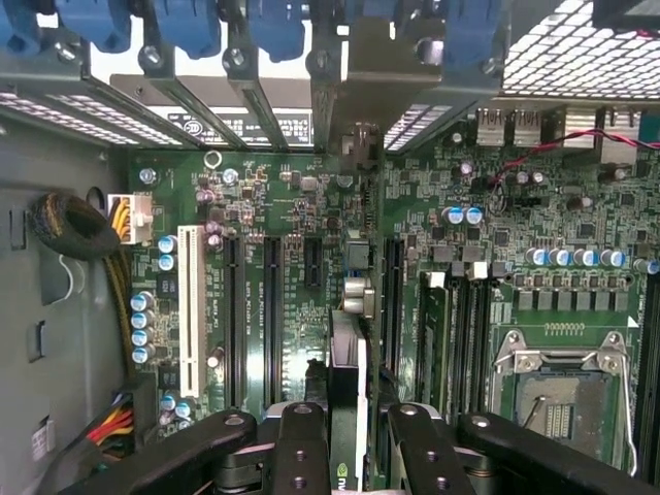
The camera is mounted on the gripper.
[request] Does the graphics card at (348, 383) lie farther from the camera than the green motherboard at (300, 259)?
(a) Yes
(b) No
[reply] (b)
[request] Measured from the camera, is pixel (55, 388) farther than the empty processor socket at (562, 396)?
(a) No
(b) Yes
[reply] (a)
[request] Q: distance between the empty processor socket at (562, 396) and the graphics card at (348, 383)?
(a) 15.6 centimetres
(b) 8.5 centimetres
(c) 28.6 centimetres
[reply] (a)
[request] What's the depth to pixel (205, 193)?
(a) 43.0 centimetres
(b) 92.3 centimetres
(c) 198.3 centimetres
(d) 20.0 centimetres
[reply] (d)
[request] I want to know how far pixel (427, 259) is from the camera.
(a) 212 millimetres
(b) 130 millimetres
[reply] (a)
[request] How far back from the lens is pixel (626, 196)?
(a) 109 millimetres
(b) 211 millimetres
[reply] (b)
